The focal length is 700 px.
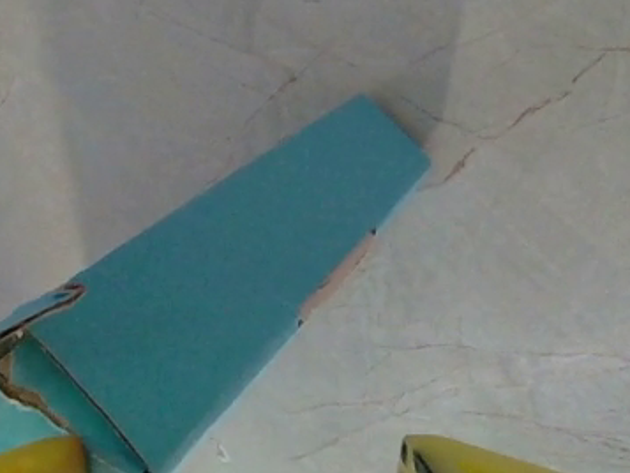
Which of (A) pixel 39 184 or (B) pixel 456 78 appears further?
(A) pixel 39 184

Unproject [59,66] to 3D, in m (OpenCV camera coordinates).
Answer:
(-0.092, -0.062, 0.240)

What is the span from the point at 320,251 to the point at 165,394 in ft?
0.168

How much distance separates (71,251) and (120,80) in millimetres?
82

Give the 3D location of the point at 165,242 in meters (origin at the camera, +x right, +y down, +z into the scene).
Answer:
(-0.028, 0.001, 0.126)

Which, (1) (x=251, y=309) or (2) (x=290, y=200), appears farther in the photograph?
(2) (x=290, y=200)

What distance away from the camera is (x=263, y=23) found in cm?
20.1

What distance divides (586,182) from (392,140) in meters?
0.049

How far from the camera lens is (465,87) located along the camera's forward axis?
18.6 cm

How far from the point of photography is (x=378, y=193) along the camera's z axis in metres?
0.168

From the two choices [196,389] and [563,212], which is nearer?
[196,389]

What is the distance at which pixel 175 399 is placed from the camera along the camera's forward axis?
0.337 feet

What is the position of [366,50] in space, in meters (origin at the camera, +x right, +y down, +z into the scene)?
(0.014, -0.051, 0.192)

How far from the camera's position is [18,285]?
11.82 inches

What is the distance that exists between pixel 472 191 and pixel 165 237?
9.9 centimetres

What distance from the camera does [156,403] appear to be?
101 mm

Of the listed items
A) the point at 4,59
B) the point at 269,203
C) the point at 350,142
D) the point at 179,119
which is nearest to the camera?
the point at 269,203

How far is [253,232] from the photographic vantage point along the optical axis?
0.138 meters

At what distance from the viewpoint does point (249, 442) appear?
0.900ft

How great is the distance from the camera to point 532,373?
0.692 feet

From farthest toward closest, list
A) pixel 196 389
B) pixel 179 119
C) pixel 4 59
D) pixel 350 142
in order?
pixel 4 59, pixel 179 119, pixel 350 142, pixel 196 389

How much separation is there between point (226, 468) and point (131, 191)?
0.122m

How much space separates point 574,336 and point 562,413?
1.05 inches
